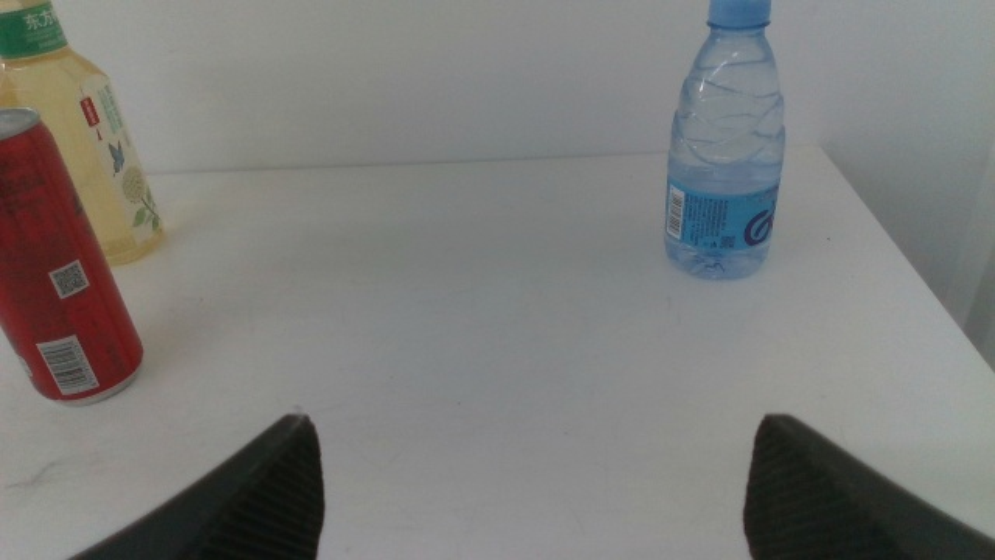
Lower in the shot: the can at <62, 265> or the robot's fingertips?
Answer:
The robot's fingertips.
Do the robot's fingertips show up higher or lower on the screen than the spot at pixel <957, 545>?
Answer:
Higher.
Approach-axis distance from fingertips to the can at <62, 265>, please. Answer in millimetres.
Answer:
Around 225 mm.
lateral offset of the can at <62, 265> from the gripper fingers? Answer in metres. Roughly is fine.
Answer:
Left by 0.22 m.
